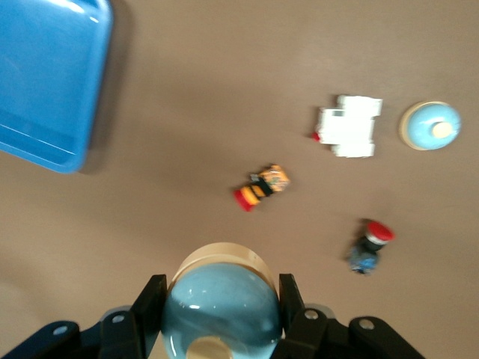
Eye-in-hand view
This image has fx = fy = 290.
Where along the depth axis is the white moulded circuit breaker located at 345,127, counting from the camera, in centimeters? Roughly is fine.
37
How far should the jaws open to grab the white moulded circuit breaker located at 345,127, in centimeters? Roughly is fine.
7
